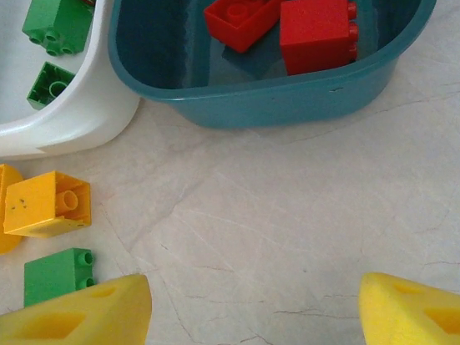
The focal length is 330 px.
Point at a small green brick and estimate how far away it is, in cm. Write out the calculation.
Pixel: (63, 272)
Opposite edges: (24, 285), (91, 264)
Apparent span = √((91 - 24)² + (285 - 264)²) = 70 px
Real span ≈ 4.3 cm
Distance from the camera = focal length × real span / apparent span = 330 × 4.3 / 70 = 20.3 cm
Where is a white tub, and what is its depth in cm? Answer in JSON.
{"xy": [97, 105], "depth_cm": 19.6}
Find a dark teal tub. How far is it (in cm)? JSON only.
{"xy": [164, 53], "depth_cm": 21.8}
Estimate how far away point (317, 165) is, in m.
0.193
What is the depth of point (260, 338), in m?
0.173
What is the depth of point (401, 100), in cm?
19.1
